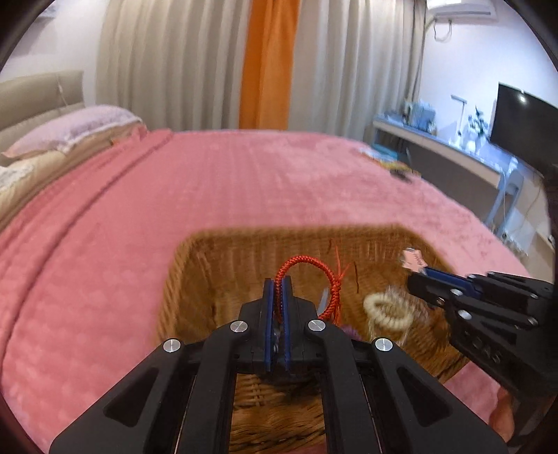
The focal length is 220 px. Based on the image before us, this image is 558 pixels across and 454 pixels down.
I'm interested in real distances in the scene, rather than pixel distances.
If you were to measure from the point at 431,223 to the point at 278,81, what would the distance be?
1.62 meters

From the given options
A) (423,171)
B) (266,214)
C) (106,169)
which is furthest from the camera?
(423,171)

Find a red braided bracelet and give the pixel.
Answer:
(306, 276)

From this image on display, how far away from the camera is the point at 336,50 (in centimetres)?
133.3

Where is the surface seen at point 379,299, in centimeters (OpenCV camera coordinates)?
(9.6, 6.5, 18.2)

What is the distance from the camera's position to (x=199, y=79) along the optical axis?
4.250 feet

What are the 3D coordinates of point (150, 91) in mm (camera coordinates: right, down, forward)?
(-1063, -1159, 1261)

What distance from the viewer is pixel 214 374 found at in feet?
0.17

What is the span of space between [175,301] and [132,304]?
0.10 meters

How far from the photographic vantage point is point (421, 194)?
0.56 m

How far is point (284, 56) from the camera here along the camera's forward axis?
4.361 feet

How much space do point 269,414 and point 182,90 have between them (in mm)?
1912

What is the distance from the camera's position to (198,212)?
1.142 feet

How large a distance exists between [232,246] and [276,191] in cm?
25.3

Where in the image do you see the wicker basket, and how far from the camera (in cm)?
(216, 265), 20.9 cm

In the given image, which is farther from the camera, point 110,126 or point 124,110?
point 124,110

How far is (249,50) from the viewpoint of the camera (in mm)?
1244

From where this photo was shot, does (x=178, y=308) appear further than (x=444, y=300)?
Yes

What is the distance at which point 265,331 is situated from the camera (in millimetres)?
77
